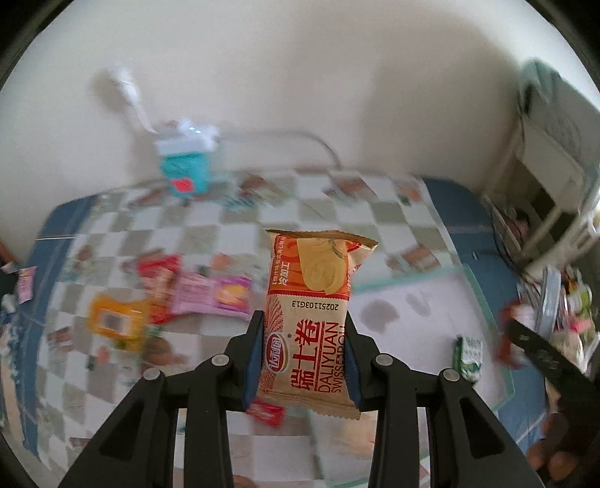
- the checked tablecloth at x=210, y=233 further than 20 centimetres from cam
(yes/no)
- yes
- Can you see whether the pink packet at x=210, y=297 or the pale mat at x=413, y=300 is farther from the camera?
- the pale mat
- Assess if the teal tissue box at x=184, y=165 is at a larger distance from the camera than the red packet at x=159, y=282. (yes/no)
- yes
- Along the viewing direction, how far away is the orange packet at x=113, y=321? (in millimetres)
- approx. 199 millimetres
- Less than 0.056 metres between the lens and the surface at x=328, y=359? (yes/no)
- no
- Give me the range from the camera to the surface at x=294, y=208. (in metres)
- approx. 0.388 metres
